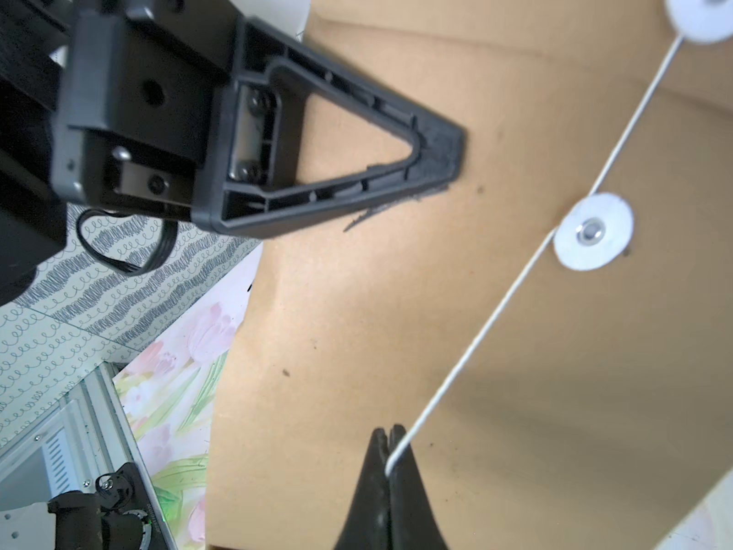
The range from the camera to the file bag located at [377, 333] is 0.112m.
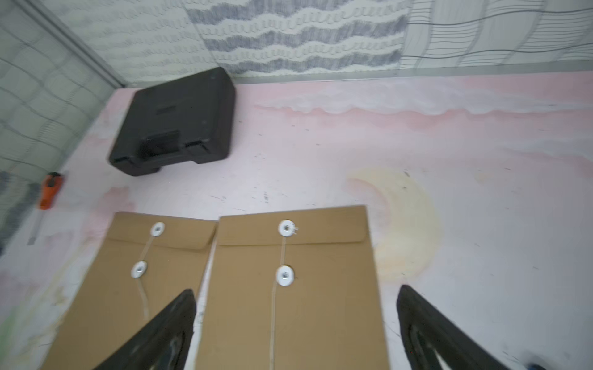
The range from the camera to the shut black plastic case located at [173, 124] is 0.391m.
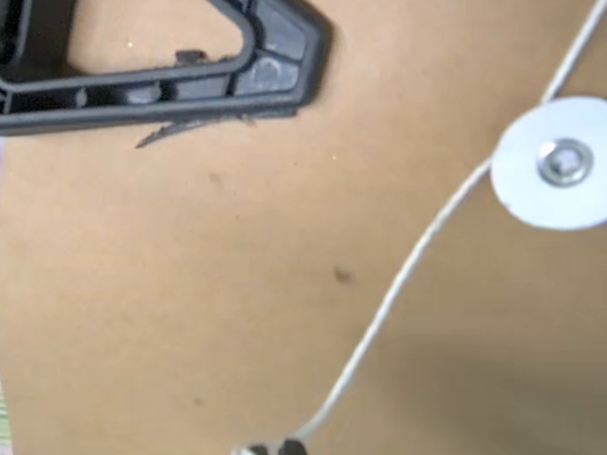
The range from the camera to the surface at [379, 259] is 0.121m.
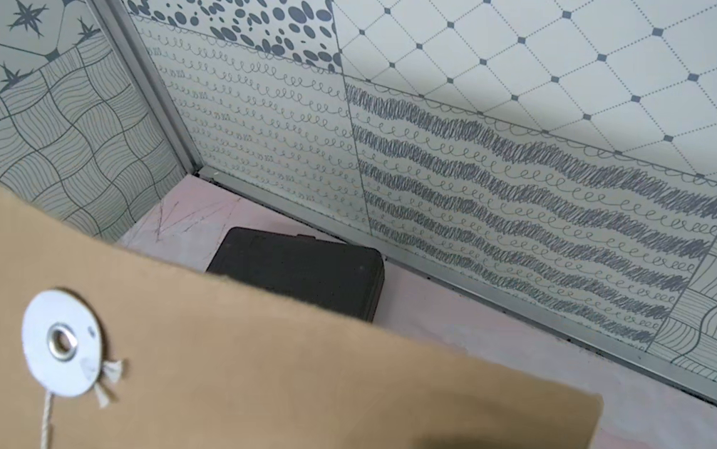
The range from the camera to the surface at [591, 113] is 0.411m.
